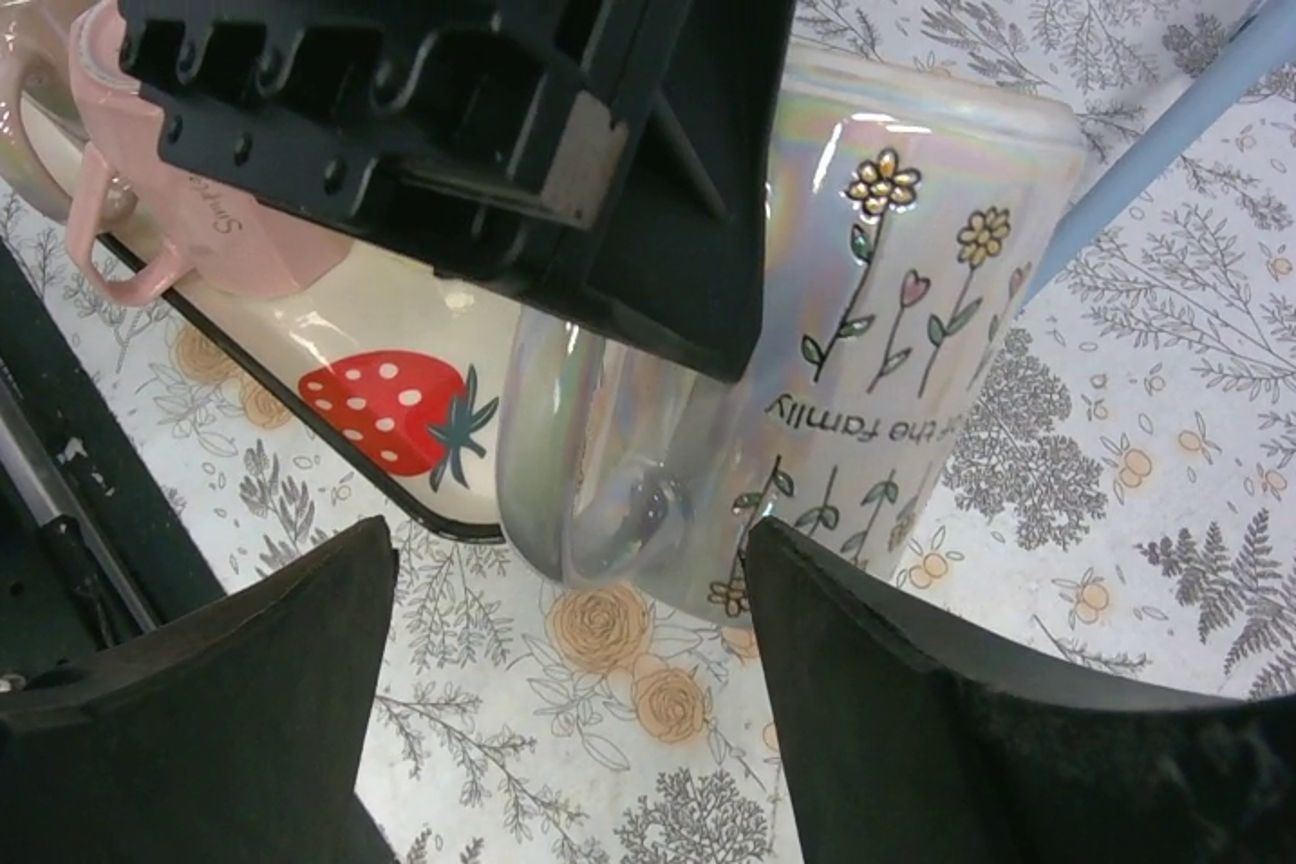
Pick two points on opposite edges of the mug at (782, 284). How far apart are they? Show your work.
True size ≈ 11.2 cm
Opposite edges: (642, 586), (885, 65)
Apparent size = √((885 - 642)² + (586 - 65)²) = 575 px
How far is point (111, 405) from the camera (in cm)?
35.1
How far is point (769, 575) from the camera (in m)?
0.131
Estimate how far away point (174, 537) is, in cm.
33.2
